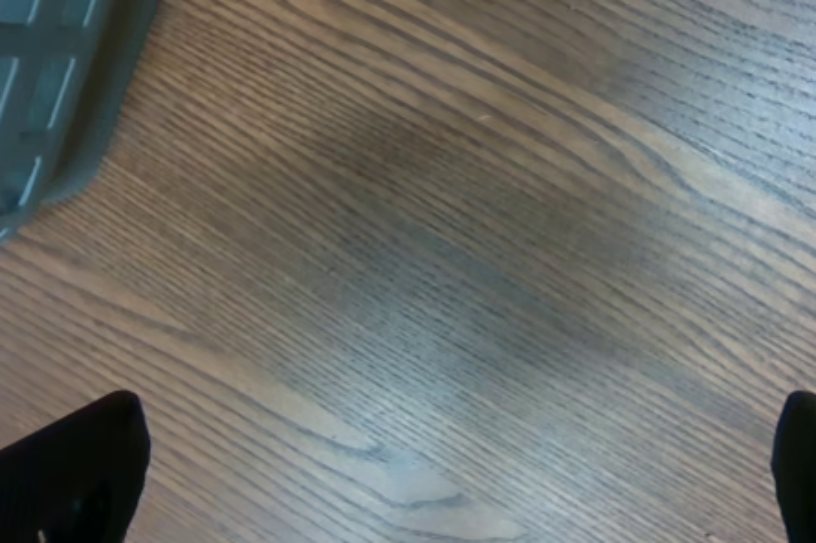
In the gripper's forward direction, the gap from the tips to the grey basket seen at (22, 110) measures one hundred millimetres.
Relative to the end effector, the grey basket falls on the left.
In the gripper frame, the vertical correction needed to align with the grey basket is twenty-three millimetres up.
